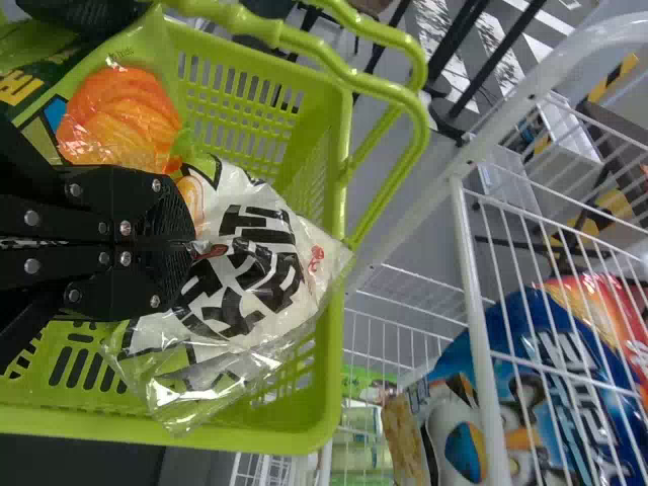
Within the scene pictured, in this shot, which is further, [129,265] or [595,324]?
[595,324]

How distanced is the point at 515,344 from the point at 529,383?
0.122 ft

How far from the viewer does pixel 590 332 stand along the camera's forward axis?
1.225ft

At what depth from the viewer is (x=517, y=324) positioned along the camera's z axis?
40.1cm

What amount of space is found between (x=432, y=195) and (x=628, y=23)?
19.7cm

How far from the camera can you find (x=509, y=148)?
2.612 metres

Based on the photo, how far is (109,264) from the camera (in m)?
0.129

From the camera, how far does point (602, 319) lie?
38.2cm

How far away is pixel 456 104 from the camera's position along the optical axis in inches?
97.89

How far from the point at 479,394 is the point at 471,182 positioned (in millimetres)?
2088

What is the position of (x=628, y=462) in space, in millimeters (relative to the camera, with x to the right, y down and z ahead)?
(239, 177, 316)

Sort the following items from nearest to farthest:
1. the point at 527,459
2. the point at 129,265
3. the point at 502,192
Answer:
the point at 129,265 → the point at 527,459 → the point at 502,192

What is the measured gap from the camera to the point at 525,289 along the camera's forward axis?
0.417 m

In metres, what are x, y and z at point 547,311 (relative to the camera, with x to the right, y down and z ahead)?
(0.216, 0.070, 0.392)

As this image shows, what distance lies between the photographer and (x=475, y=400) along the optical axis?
416 mm

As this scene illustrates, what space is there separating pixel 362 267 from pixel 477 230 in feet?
5.218

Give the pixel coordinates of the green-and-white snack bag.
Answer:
(253,272)

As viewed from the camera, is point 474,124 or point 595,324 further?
point 474,124
